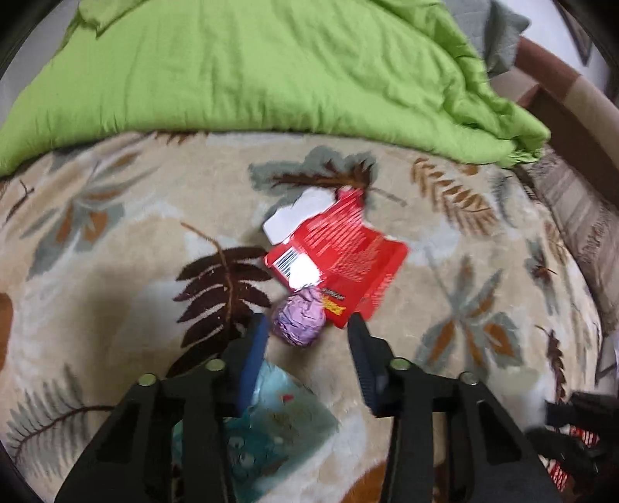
How far are the green quilt seen at (x=270, y=66) and pixel (x=314, y=131) from each other?
A. 1.126 m
B. 0.234 m
C. 0.513 m
D. 0.106 m
D.
Answer this for the image: the torn red wrapper seen at (x=344, y=251) closer to the camera than the crumpled purple ball seen at (x=298, y=322)?
A. No
B. Yes
A.
Compare the green quilt seen at (x=270, y=66) with pixel (x=431, y=168): which one is closer to the camera?
A. the green quilt seen at (x=270, y=66)
B. pixel (x=431, y=168)
A.
is pixel (x=203, y=355) more distant from the lens than the teal packet seen at (x=277, y=429)
A. No
B. Yes
B.
whether pixel (x=487, y=206) is farther from the viewer than pixel (x=123, y=385)
A. No
B. Yes
B.
Pixel (x=314, y=131) is it farther from camera than pixel (x=316, y=463)?
A. Yes
B. No
A.
If I'm looking through this camera, how far away is pixel (x=119, y=163)?
A. 0.178 m
B. 0.116 m
C. 0.076 m
A.
